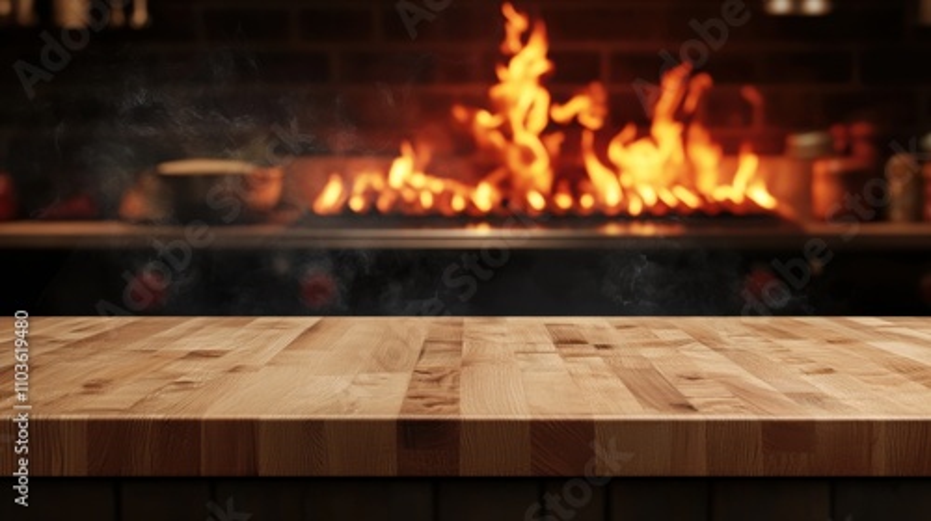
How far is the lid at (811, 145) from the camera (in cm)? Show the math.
Endpoints: (785, 146), (831, 144)
True size ≈ 11.2 cm
Size in pixels = sqrt((831 - 785)^2 + (146 - 144)^2) = 46 px
Focal length ≈ 1180 px
Depth = focal length * true size / size in pixels = 1180 * 11.2 / 46 = 287.3 cm
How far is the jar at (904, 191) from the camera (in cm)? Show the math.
Endpoints: (902, 152), (906, 222)
True size ≈ 16.4 cm
Size in pixels = sqrt((906 - 902)^2 + (222 - 152)^2) = 70 px
Depth = focal length * true size / size in pixels = 1180 * 16.4 / 70 = 276.5 cm
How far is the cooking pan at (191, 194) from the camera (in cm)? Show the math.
Endpoints: (125, 191), (282, 190)
True size ≈ 35.0 cm
Size in pixels = sqrt((282 - 125)^2 + (191 - 190)^2) = 157 px
Depth = focal length * true size / size in pixels = 1180 * 35.0 / 157 = 263.1 cm
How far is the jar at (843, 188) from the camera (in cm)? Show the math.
Endpoints: (811, 188), (872, 188)
True size ≈ 14.7 cm
Size in pixels = 872 - 811 = 61 px
Depth = focal length * true size / size in pixels = 1180 * 14.7 / 61 = 284.4 cm
